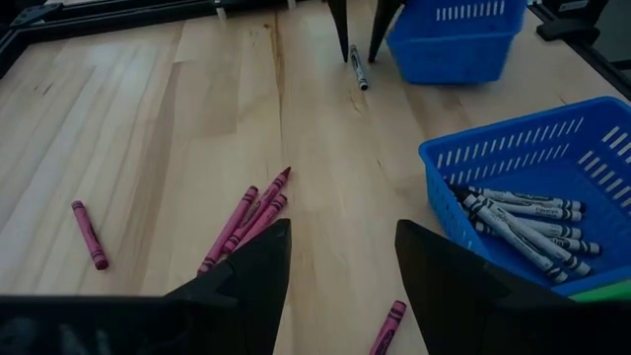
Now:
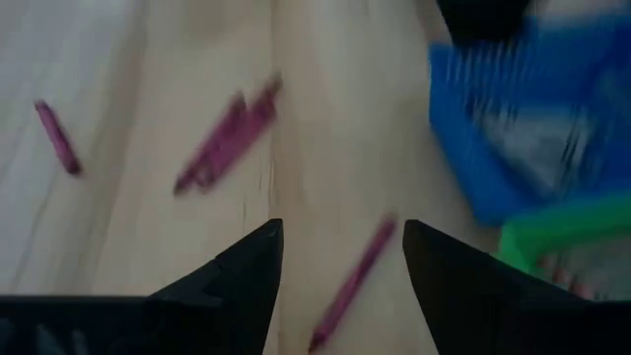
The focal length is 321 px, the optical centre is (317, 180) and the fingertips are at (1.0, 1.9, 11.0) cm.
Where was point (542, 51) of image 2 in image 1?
[522, 134]
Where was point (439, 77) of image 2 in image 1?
[432, 165]
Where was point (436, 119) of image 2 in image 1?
[432, 199]
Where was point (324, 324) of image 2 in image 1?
out of view
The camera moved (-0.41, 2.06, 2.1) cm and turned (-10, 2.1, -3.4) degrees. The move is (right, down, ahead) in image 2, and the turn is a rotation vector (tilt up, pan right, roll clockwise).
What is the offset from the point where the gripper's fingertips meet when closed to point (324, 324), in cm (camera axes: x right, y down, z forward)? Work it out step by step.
Match in image 1: out of view, so can't triangulate
Depth by eye ≈ 17.8 cm
Right of the camera = (x - centre x) * depth / focal length = (324 - 317) * 17.8 / 321 = 0.4 cm
Down from the camera = (y - centre y) * depth / focal length = (324 - 180) * 17.8 / 321 = 8.0 cm
From the fingertips = (right, down, depth) - fingertips = (0.4, 8.0, 17.8) - (1.0, 1.9, 11.0) = (-0.6, 6.1, 6.8) cm
Between the fingers? no
